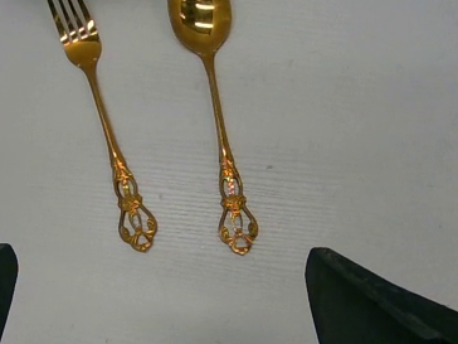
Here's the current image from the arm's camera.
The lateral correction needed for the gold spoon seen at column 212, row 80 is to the right.
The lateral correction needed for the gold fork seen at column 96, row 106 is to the left.
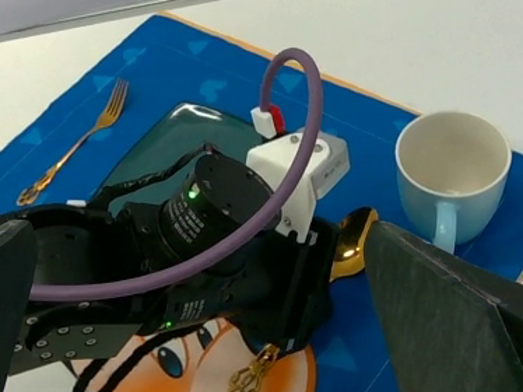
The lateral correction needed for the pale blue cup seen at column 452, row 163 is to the right.
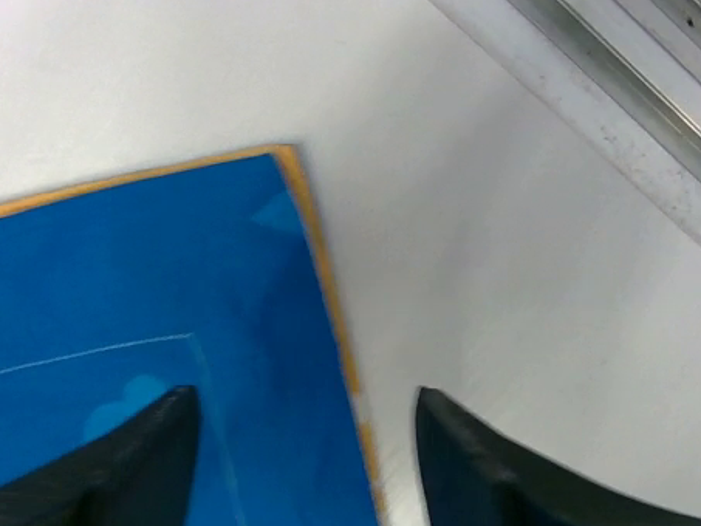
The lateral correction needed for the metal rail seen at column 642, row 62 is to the right.
